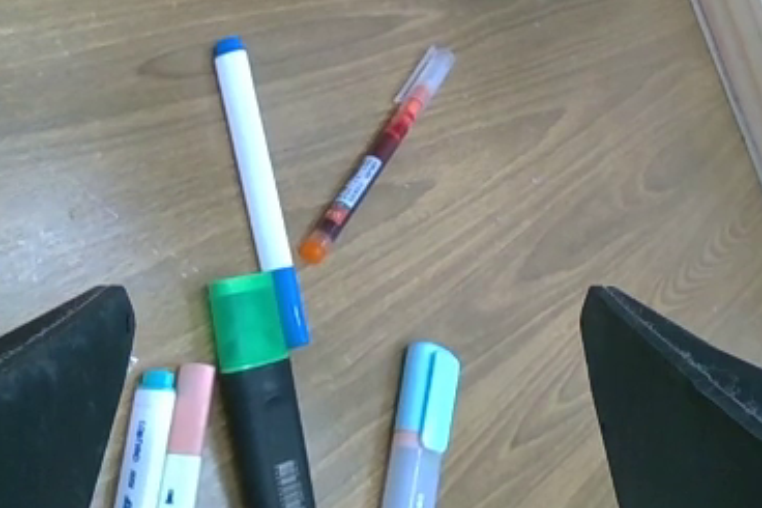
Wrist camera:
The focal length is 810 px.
Question: If a scanner moves across this frame right to left, which of the blue-capped white pen at (x=253, y=171) or the red pen at (x=375, y=154) gets scanned earlier?
Answer: The red pen.

Question: In a left-right mirrored copy of the photo, which side of the red pen at (x=375, y=154) is the blue-capped white pen at (x=253, y=171) on, left or right?
Answer: Right.

Question: Reading the picture like a line of English text, which of the green-capped black highlighter at (x=261, y=419) or the light-blue highlighter at (x=413, y=494) would you reach first?
Answer: The green-capped black highlighter.

Question: After a left-right flip of the image, is the light-blue highlighter at (x=413, y=494) to the right or left of the green-capped black highlighter at (x=261, y=419)?
Answer: Left.

